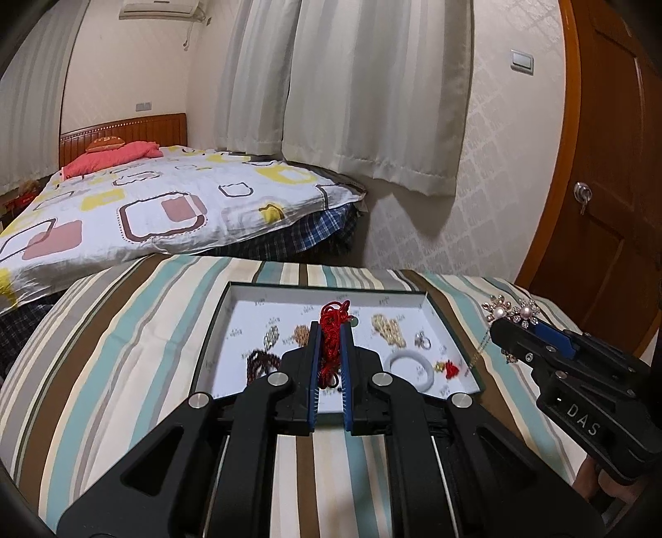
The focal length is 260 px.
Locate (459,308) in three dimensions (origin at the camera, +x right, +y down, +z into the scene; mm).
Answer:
(241, 79, 433)

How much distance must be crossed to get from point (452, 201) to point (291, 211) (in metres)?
0.585

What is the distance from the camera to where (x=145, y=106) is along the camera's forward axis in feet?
5.258

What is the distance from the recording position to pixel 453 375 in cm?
29.8

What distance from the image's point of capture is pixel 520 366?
0.314 meters

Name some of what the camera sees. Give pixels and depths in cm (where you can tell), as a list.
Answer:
- dark bead bracelet [260,361]
- striped cloth [123,332]: 26.9 cm
- shallow white-lined tray [248,295]: 38.4 cm
- white bangle [407,366]
- bed [145,207]: 57.7 cm
- bunched red cord necklace [332,332]

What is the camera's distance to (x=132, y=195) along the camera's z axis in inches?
24.95

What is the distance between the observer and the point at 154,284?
0.380 m

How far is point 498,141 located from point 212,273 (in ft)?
3.090

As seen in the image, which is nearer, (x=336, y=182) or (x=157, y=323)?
(x=157, y=323)

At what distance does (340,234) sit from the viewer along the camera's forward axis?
3.716ft

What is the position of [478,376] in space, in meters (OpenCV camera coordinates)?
(0.190, 0.142, 0.268)

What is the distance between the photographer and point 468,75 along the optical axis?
61.3 centimetres

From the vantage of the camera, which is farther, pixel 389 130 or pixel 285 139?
pixel 285 139

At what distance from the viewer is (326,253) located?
1.224 metres

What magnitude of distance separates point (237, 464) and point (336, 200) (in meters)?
0.973

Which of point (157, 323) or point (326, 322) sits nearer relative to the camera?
point (326, 322)

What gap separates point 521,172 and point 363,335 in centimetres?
79.2
